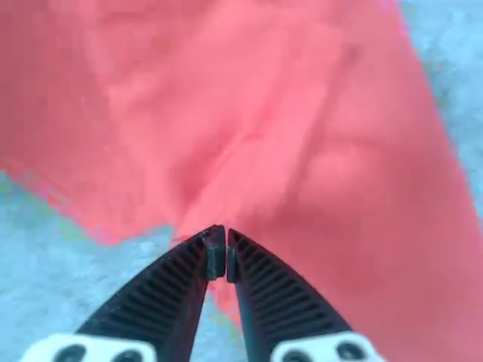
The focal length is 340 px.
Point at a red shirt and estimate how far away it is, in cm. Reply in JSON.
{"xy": [302, 113], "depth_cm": 16.0}
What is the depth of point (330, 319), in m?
0.09
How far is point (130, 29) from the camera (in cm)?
14.3
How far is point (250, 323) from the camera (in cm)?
8.7
